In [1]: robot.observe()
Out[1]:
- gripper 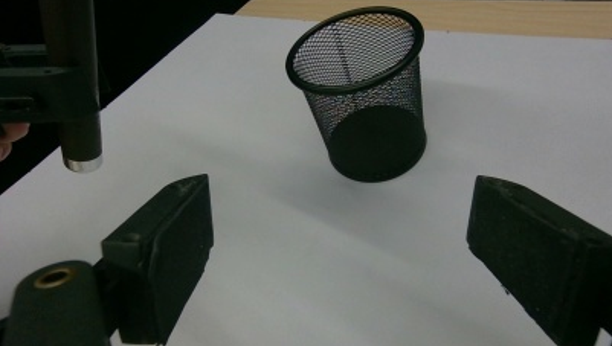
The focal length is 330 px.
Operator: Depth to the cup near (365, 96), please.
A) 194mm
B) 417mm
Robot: A) 194mm
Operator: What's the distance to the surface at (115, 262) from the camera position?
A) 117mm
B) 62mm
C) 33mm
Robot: B) 62mm
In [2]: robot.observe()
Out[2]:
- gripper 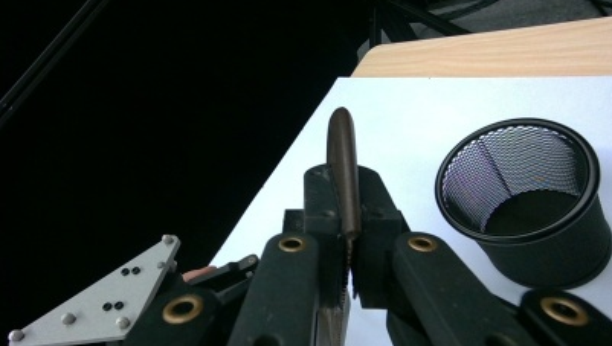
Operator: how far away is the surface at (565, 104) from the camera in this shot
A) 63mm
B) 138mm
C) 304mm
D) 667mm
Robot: C) 304mm
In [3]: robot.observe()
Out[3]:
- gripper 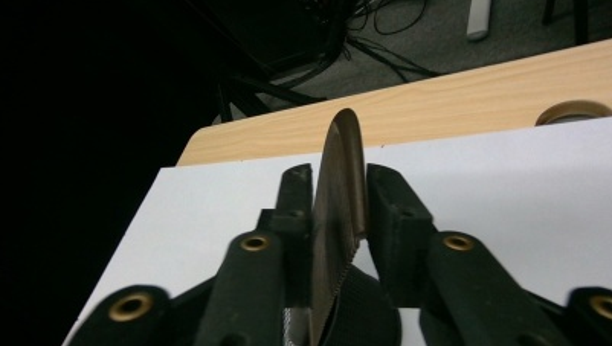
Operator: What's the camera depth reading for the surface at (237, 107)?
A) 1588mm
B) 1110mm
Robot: A) 1588mm
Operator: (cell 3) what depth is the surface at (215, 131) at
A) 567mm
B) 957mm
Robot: A) 567mm
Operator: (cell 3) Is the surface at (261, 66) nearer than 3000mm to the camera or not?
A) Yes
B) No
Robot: A) Yes
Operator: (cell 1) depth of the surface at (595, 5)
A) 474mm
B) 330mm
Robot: B) 330mm
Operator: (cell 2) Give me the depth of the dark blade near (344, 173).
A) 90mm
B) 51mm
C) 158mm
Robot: A) 90mm
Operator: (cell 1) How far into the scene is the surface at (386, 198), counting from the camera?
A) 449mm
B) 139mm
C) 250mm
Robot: C) 250mm
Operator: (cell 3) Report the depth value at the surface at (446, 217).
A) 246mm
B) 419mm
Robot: A) 246mm
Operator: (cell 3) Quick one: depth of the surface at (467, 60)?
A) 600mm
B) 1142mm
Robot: B) 1142mm
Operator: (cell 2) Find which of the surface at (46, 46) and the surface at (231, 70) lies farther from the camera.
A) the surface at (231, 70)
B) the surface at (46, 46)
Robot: A) the surface at (231, 70)
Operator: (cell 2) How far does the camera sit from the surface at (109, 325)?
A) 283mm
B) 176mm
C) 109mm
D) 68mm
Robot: B) 176mm
